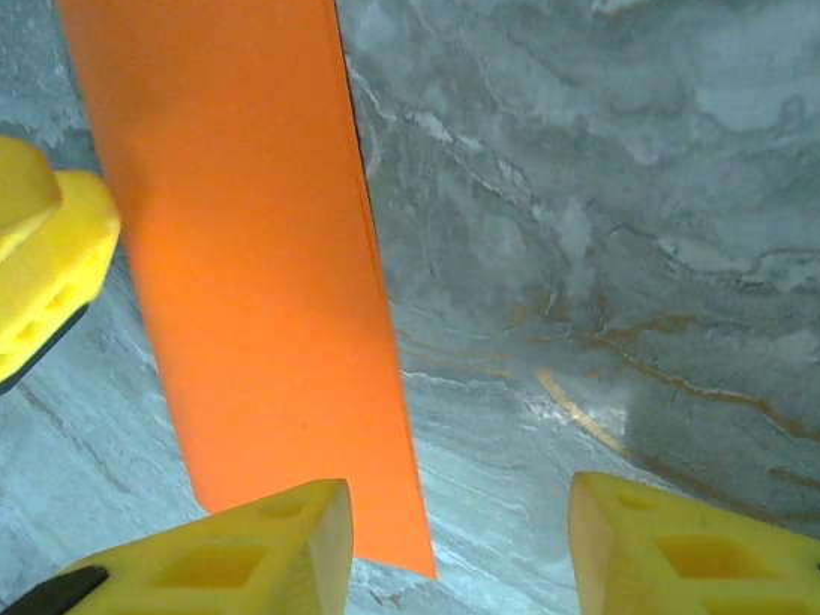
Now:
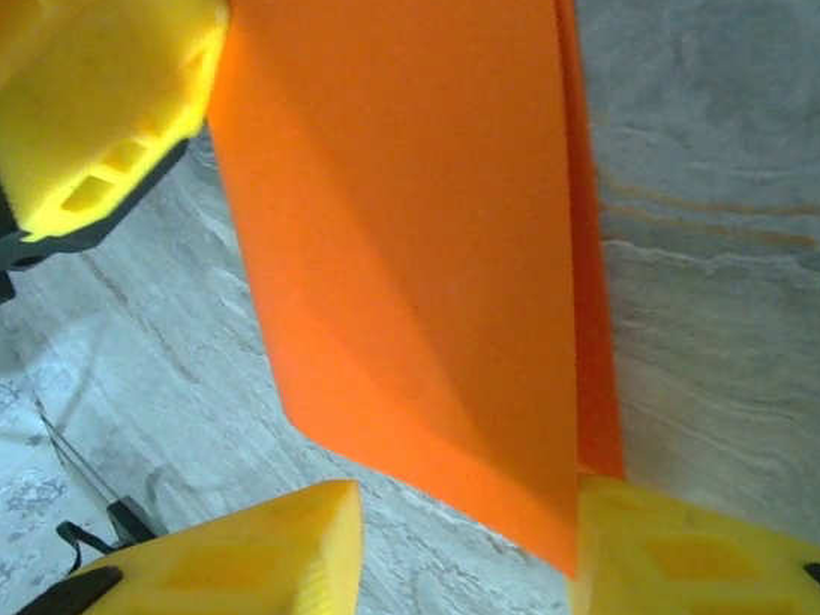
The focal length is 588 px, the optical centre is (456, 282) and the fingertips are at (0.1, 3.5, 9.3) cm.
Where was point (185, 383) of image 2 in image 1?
[116, 494]
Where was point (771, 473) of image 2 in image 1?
[519, 512]
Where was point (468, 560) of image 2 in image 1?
out of view
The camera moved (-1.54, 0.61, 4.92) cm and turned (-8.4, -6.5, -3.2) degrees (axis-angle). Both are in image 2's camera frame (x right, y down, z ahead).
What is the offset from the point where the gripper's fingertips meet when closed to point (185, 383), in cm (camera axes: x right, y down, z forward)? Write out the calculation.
Match in image 1: (116, 494)
Lens distortion: small, but there's too little parallax to triangulate reliably
Depth by eye ≈ 22.3 cm
Right of the camera = (x − centre x) × depth ÷ focal length = (185 − 456) × 22.3 ÷ 588 = -10.3 cm
Down from the camera = (y − centre y) × depth ÷ focal length = (383 − 282) × 22.3 ÷ 588 = 3.8 cm
From the fingertips = (right, down, depth) − fingertips = (-10.3, 3.8, 22.3) − (0.1, 3.5, 9.3) = (-10.4, 0.3, 13.0) cm
If I closed now, would that point be between the fingertips? no
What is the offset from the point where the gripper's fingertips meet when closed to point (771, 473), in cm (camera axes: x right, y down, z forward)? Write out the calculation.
Match in image 1: (519, 512)
Lens distortion: small
Corrected for the turn = (519, 512) rotated by (8.4, 6.5, 3.2) degrees = (573, 425)
Disparity in x = 573 − 771 = -198 px
Pixels from centre = 573 − 456 = 117 px
Depth = (focal length × move right − pixels from centre × move ahead) ÷ disparity = (588 × (-1.54) − 117 × 4.92) ÷ (-198) = (-905.52 − 575.64) ÷ (-198) = -1481.16 ÷ (-198) = 7.5 cm
Right of the camera = (x − centre x) × depth ÷ focal length = (771 − 456) × 7.5 ÷ 588 = 4.0 cm
Down from the camera = (y − centre y) × depth ÷ focal length = (473 − 282) × 7.5 ÷ 588 = 2.4 cm
From the fingertips = (right, down, depth) − fingertips = (4.0, 2.4, 7.5) − (0.1, 3.5, 9.3) = (3.9, -1.1, -1.8) cm
If I closed now, would that point be between the fingertips? maybe
